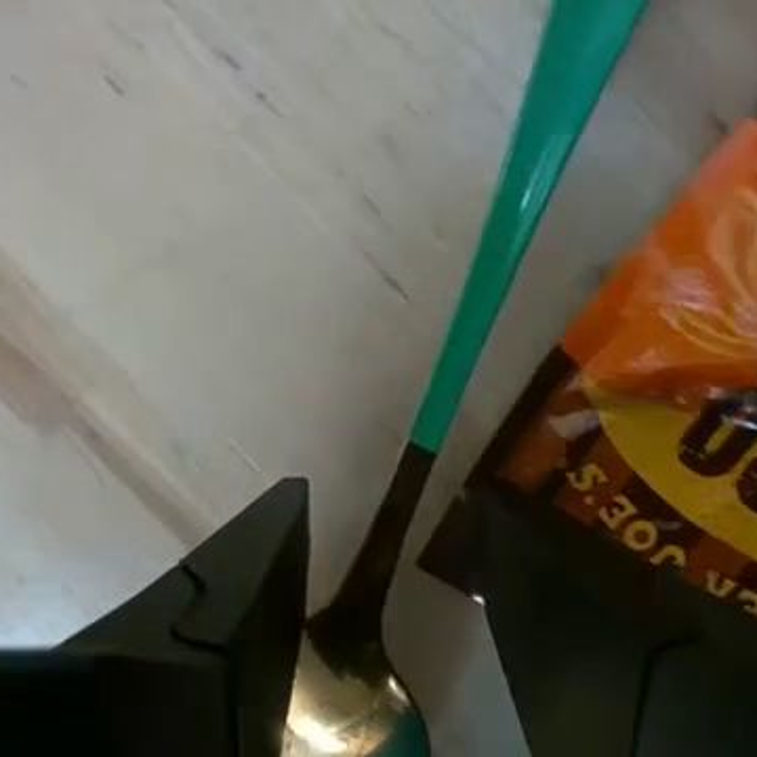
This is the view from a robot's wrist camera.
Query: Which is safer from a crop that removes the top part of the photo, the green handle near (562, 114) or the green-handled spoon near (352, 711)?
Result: the green-handled spoon
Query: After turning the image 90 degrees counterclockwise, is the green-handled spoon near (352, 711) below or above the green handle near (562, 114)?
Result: below
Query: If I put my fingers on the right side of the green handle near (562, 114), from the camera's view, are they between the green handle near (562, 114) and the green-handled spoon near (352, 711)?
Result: no
